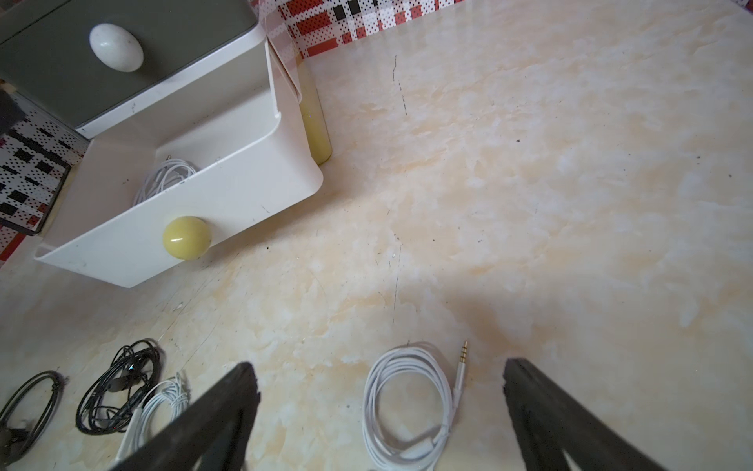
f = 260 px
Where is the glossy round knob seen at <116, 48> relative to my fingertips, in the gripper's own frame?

left: 197 millimetres, then up: 114 millimetres, then forward: 166 millimetres

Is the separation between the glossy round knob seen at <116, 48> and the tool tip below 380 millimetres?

yep

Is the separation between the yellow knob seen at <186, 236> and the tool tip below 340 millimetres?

yep

